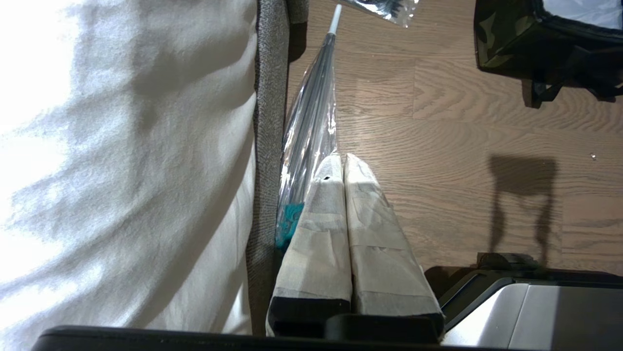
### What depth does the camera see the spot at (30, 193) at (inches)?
4.6 inches

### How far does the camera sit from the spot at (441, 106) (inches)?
26.1 inches

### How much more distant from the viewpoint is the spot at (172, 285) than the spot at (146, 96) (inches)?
1.2 inches

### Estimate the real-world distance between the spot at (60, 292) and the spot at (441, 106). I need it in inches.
26.9 inches

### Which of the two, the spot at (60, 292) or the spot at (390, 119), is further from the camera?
the spot at (390, 119)

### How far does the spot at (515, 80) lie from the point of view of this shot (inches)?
26.0 inches

